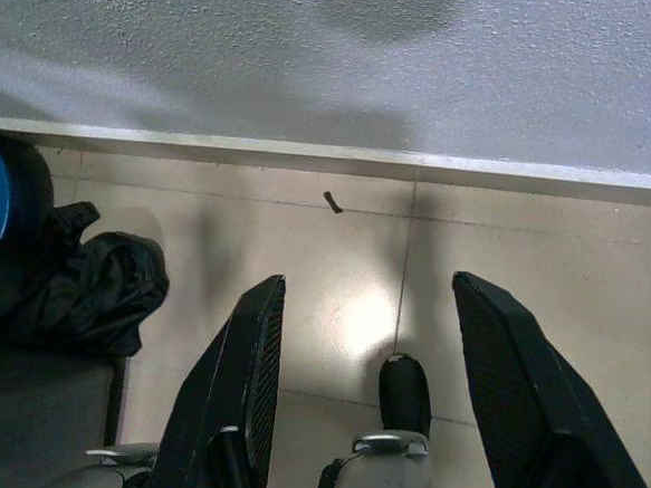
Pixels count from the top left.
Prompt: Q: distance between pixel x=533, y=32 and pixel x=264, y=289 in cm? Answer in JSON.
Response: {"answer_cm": 27.5}

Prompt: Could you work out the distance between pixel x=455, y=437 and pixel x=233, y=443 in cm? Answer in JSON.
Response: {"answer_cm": 67.3}

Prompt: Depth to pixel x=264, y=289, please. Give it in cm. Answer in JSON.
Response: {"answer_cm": 10.8}

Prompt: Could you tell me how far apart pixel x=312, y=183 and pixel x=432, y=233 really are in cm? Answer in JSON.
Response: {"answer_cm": 20.3}

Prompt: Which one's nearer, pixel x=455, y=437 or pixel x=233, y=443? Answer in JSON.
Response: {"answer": "pixel x=233, y=443"}

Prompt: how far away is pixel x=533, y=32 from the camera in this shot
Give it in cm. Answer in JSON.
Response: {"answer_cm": 28.8}

